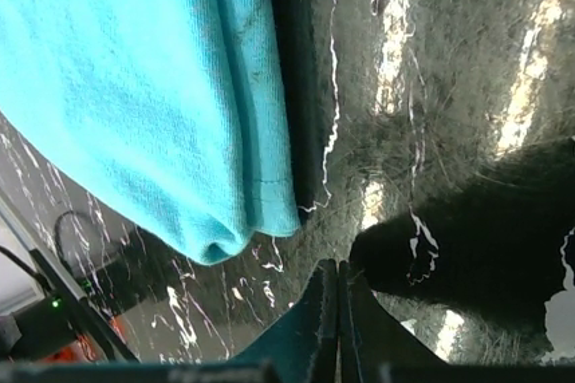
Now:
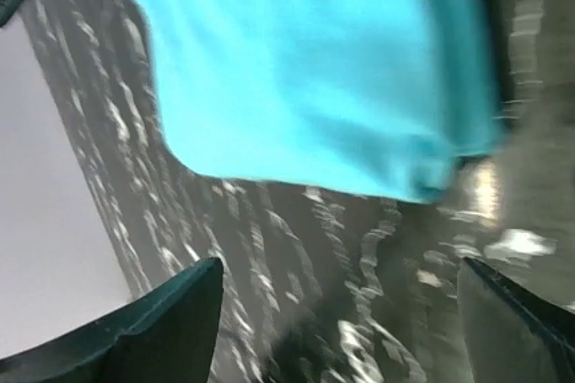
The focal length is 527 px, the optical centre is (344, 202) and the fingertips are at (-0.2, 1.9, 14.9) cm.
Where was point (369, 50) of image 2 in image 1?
[161, 116]
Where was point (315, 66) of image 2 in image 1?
[103, 109]
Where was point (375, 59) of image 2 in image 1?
[168, 128]
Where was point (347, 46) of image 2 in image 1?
[138, 101]
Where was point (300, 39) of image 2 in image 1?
[85, 69]
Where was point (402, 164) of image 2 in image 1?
[198, 233]
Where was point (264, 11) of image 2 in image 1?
[48, 19]
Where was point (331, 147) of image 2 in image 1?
[127, 194]
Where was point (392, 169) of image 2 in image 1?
[188, 234]
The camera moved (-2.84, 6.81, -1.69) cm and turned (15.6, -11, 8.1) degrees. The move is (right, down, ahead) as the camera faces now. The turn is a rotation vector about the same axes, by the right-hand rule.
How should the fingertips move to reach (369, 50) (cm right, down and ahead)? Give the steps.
In image 1: (161, 116)
Lens distortion: small
Without the rotation = (161, 116) rotated by (-15.6, 11, -8.1) degrees = (269, 280)
Disparity in y = 280 - 50 = 230 px
Pixels from centre = 280 - 202 = 78 px
Depth = (focal length * move down - pixels from centre * move ahead) / disparity = (527 * 6.81 - 78 * (-1.69)) / 230 = (3588.87 - (-131.82)) / 230 = 3720.69 / 230 = 16.2 cm
Right of the camera = (x - centre x) * depth / focal length = (369 - 344) * 16.2 / 527 = 0.8 cm
Down from the camera = (y - centre y) * depth / focal length = (50 - 202) * 16.2 / 527 = -4.7 cm
From the fingertips = (right, down, depth) - fingertips = (0.8, -4.7, 16.2) - (-0.2, 1.9, 14.9) = (1.0, -6.6, 1.3) cm
Between the fingers? no
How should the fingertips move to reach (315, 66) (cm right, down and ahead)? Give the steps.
In image 1: (103, 109)
Lens distortion: small
Without the rotation = (103, 109) rotated by (-15.6, 11, -8.1) degrees = (217, 281)
Disparity in y = 281 - 66 = 215 px
Pixels from centre = 281 - 202 = 79 px
Depth = (focal length * move down - pixels from centre * move ahead) / disparity = (527 * 6.81 - 79 * (-1.69)) / 215 = (3588.87 - (-133.51)) / 215 = 3722.38 / 215 = 17.3 cm
Right of the camera = (x - centre x) * depth / focal length = (315 - 344) * 17.3 / 527 = -1.0 cm
Down from the camera = (y - centre y) * depth / focal length = (66 - 202) * 17.3 / 527 = -4.5 cm
From the fingertips = (right, down, depth) - fingertips = (-1.0, -4.5, 17.3) - (-0.2, 1.9, 14.9) = (-0.8, -6.4, 2.4) cm
Between the fingers? no
